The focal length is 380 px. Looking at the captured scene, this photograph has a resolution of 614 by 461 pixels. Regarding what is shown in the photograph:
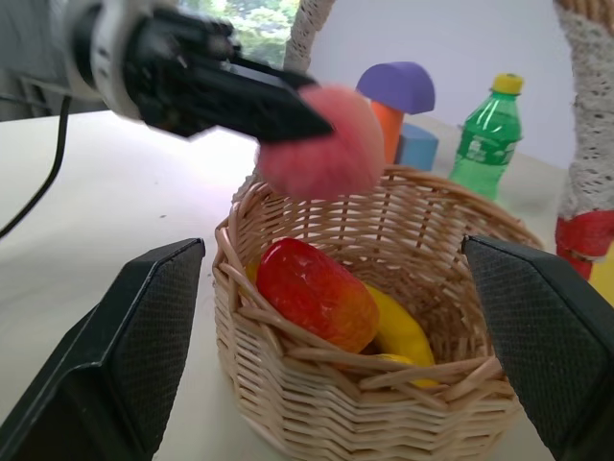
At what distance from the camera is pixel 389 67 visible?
47.3 cm

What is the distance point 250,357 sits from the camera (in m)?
0.175

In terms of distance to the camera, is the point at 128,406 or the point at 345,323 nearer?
the point at 128,406

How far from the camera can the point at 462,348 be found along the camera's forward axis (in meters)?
0.257

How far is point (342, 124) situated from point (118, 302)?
132mm

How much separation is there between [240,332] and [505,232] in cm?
19.0

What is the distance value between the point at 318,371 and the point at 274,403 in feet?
0.151

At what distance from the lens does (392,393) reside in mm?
143

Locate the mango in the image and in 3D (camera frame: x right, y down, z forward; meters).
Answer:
[315, 293], at (0.006, 0.030, 0.178)

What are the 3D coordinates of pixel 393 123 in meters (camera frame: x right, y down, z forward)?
(0.124, -0.142, 0.513)

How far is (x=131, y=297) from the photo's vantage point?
6.6cm

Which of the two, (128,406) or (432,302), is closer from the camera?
(128,406)

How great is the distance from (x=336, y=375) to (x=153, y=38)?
0.159 m

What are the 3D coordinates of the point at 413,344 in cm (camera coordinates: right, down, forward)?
(6.8, 7.1, 23.3)

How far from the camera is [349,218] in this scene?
0.308 m

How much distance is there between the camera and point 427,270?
0.306m

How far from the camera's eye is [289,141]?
0.172 metres

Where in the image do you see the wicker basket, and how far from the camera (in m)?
(375, 384), 0.140 m

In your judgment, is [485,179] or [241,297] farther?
[485,179]
